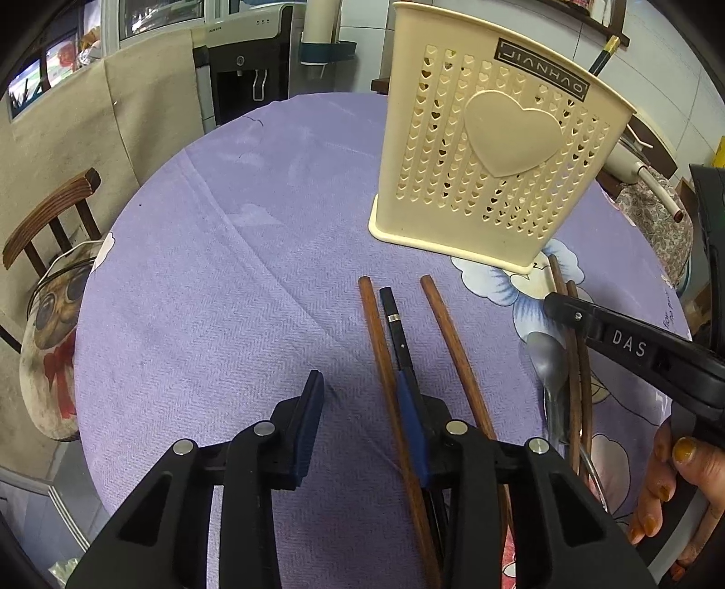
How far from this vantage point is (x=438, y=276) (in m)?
0.177

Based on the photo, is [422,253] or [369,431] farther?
[422,253]

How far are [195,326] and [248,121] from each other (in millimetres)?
329

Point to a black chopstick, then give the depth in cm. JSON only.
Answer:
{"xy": [399, 335], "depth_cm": 14.6}

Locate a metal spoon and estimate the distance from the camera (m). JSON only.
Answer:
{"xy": [550, 371], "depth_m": 0.137}

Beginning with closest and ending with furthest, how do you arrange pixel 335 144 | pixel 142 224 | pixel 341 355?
pixel 341 355
pixel 142 224
pixel 335 144

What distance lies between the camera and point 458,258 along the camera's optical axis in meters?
0.189

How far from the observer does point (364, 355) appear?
14.0cm

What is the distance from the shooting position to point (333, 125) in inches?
12.09

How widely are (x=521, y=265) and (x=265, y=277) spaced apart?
7.19 inches

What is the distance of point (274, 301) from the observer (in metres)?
0.153

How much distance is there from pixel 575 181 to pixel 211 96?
1020 mm

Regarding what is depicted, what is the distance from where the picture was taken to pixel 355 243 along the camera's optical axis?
18.5 centimetres

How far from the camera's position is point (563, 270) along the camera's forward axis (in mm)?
197

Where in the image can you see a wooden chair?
(49, 217)

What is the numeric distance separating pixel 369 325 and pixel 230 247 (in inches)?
4.32

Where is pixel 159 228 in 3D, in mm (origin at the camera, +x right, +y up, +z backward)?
(-170, 64, -181)

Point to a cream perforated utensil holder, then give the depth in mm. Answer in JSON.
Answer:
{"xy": [493, 153], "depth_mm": 121}

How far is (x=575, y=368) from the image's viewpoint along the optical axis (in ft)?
0.438

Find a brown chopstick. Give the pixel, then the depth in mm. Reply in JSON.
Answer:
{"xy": [385, 362], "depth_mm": 136}

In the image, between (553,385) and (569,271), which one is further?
(569,271)

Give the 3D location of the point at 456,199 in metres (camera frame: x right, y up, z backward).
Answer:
(0.058, 0.065, -0.156)
